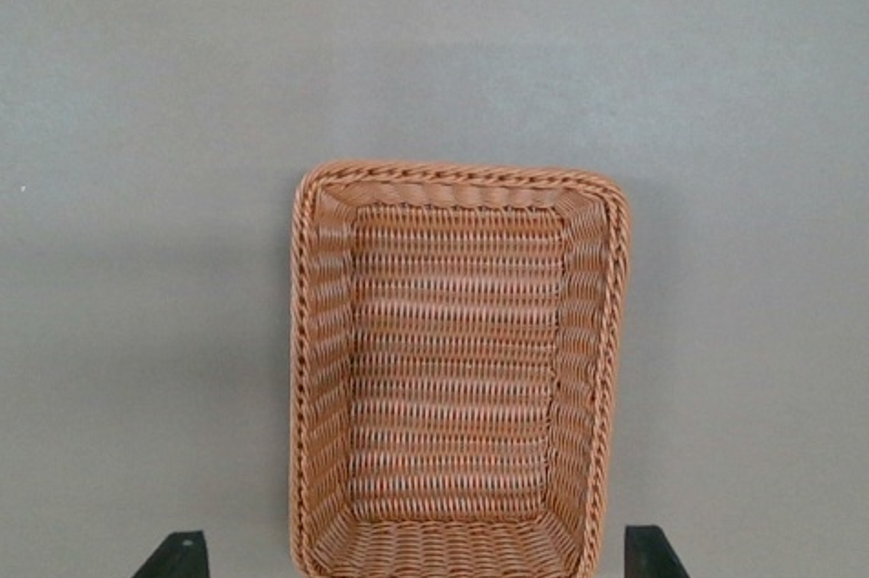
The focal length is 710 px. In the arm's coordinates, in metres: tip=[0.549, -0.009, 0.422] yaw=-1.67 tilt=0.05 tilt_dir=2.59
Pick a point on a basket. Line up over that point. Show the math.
Basket: at (457, 303)
Spot straight below the gripper: (456, 276)
Error right in the picture ~ 0.000 m
Error up in the picture ~ -0.023 m
Picture right, in the arm's axes = (cos(yaw), sin(yaw)) = (cos(-1.67), sin(-1.67)) = (-0.099, -0.995)
Picture up, in the arm's axes = (-sin(yaw), cos(yaw)) = (0.995, -0.099)
Move = error right * picture right + error up * picture up = 0.000 * (-0.099, -0.995) + (-0.023) * (0.995, -0.099) = (-0.023, 0.002) m
New position = tip + move = (0.549, -0.009) + (-0.023, 0.002) = (0.526, -0.007) m
Length of the move = sqrt((-0.023)**2 + 0.002**2) = 0.023 m
Lined up before moving (within 0.02 m)? 0.023 >= 0.02, so no
